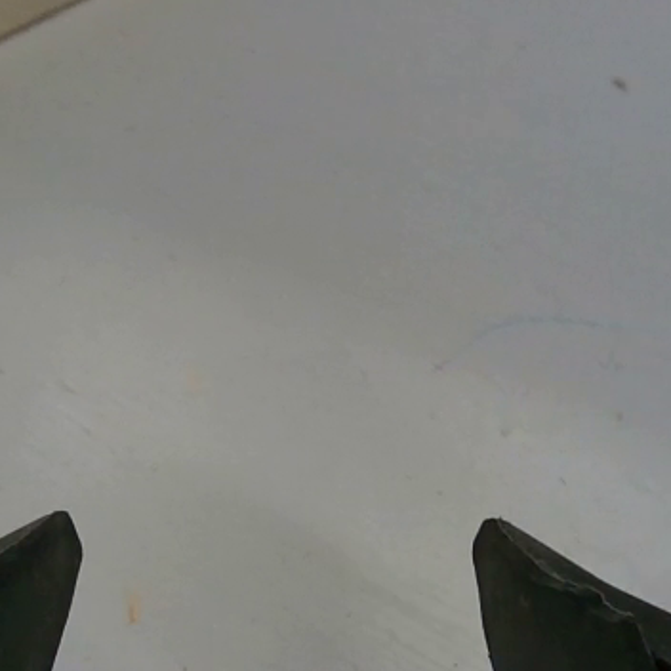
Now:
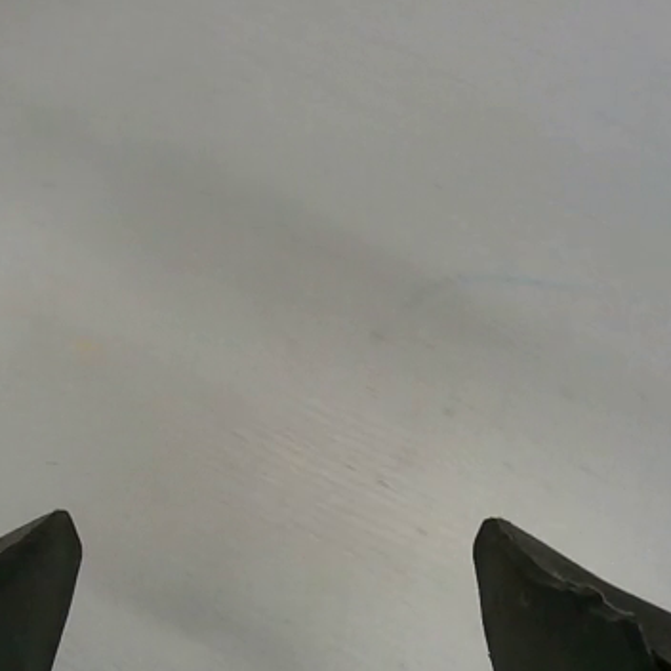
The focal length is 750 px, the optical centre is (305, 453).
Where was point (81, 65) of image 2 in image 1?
[204, 170]
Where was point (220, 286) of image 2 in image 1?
[303, 330]
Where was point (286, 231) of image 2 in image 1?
[361, 285]
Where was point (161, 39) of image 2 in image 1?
[267, 147]
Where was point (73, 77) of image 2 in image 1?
[197, 178]
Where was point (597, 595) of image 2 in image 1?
on the gripper
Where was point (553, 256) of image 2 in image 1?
[604, 299]
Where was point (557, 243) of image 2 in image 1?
[607, 288]
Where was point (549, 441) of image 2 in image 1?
[602, 460]
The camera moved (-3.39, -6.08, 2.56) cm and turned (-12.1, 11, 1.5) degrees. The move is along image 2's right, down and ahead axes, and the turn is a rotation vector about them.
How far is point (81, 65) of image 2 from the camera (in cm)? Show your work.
Match in image 1: (204, 170)
Lens distortion: small
Corrected for the turn = (204, 170) rotated by (12.1, -11, -1.5) degrees = (19, -46)
Disparity in y = -46 - 65 = -111 px
Pixels from centre = -46 - 453 = -499 px
Depth = (focal length * move down - pixels from centre * move ahead) / disparity = (750 * (-6.08) - (-499) * 2.56) / (-111) = (-4560 - (-1277.44)) / (-111) = -3282.56 / (-111) = 29.6 cm
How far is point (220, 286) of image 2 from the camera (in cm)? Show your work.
Match in image 1: (303, 330)
Lens distortion: small
Corrected for the turn = (303, 330) rotated by (12.1, -11, -1.5) degrees = (146, 156)
Disparity in y = 156 - 286 = -130 px
Pixels from centre = 156 - 453 = -297 px
Depth = (focal length * move down - pixels from centre * move ahead) / disparity = (750 * (-6.08) - (-297) * 2.56) / (-130) = (-4560 - (-760.32)) / (-130) = -3799.68 / (-130) = 29.2 cm
